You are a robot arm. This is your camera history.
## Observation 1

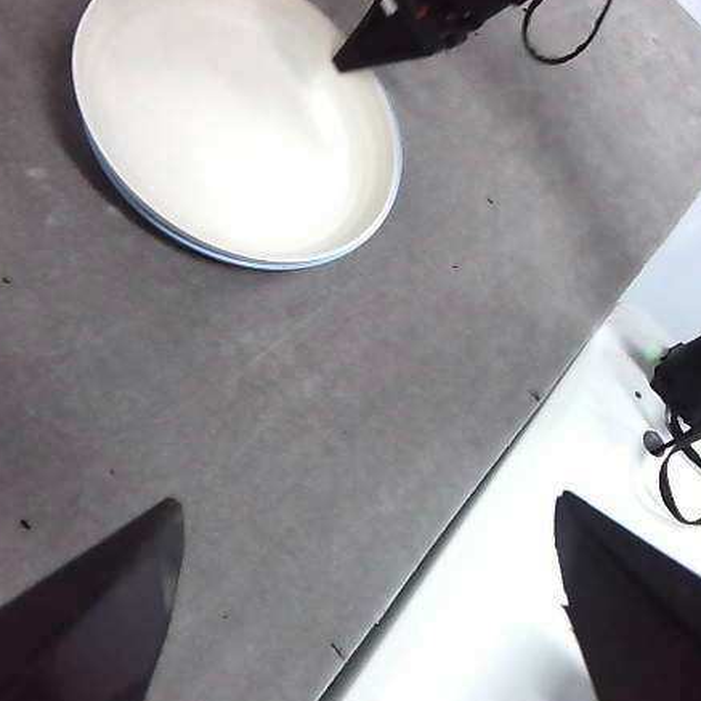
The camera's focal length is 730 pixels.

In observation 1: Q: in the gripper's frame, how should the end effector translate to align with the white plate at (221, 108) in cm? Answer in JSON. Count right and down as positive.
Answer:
{"right_cm": -9.8, "down_cm": -4.7}
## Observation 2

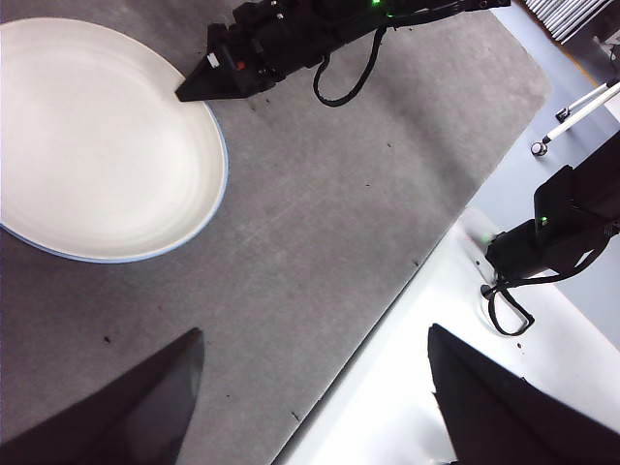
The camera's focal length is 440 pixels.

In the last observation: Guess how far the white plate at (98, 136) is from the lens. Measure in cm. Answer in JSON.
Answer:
{"answer_cm": 35.3}
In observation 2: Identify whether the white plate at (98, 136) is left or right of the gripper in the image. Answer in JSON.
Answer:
{"answer": "left"}
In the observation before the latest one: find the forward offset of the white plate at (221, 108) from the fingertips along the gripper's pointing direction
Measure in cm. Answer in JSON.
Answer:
{"answer_cm": 39.5}
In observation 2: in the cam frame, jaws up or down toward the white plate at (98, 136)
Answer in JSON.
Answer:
{"answer": "up"}
